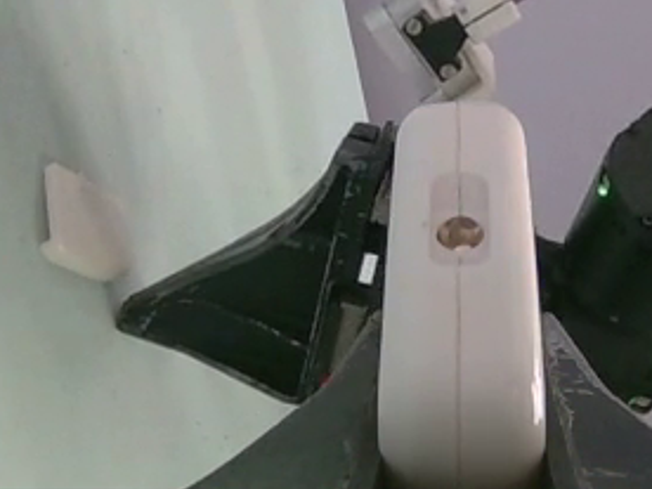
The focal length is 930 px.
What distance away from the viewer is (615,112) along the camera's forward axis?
806 mm

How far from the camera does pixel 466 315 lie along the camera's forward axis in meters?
0.103

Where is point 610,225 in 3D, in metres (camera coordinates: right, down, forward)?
(0.089, -0.006, 0.281)

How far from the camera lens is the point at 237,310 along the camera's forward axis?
36.0 centimetres

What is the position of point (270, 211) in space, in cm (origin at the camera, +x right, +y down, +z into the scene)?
(-3.0, -2.0, 54.4)

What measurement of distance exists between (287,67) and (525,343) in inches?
20.96

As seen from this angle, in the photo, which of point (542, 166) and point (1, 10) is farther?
point (542, 166)

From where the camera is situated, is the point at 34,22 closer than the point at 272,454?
No

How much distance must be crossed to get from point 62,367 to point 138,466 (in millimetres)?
56

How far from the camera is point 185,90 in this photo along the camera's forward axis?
466 mm

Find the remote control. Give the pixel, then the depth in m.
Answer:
(459, 277), 0.106 m

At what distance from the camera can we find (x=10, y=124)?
333mm

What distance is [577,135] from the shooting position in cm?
82.2

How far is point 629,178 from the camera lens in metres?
0.273

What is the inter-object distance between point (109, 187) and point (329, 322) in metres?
0.111

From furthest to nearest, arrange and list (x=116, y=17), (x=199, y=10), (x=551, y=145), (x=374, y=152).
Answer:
(x=551, y=145)
(x=199, y=10)
(x=116, y=17)
(x=374, y=152)

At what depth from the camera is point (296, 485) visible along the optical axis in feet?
0.287

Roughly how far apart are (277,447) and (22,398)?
0.238 m
